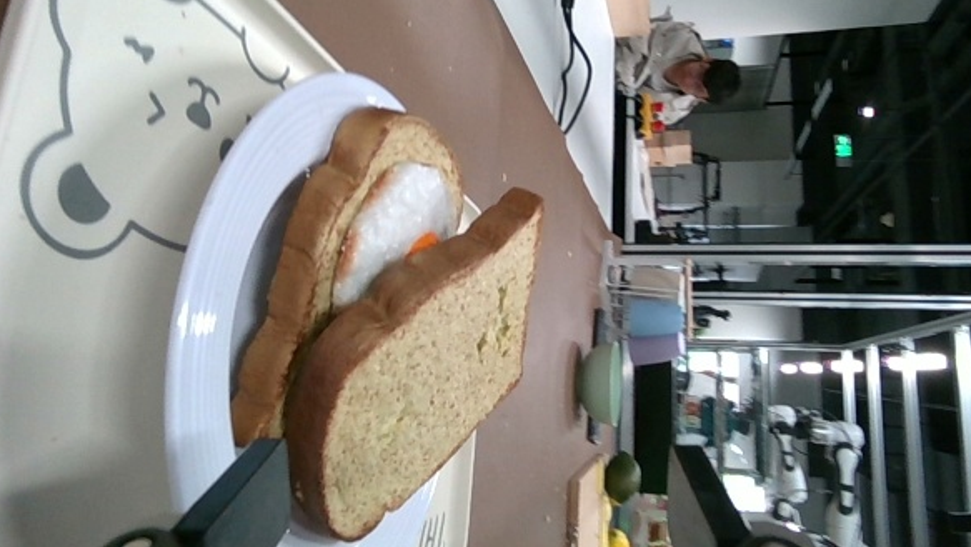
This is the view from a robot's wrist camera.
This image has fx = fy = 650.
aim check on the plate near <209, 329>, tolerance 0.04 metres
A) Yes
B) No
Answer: B
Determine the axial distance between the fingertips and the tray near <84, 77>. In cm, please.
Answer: 2.5 centimetres.
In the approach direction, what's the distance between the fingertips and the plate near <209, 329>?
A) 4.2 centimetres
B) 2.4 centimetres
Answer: B
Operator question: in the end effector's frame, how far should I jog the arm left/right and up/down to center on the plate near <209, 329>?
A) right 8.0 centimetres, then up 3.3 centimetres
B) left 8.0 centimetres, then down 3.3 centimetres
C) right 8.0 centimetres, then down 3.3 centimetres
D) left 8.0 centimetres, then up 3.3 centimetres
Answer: D
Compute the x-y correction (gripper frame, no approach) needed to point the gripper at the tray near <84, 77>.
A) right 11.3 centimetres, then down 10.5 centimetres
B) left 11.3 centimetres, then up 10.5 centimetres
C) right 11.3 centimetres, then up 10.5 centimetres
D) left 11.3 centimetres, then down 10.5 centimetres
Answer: B
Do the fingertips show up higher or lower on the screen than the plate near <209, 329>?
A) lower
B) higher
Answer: A
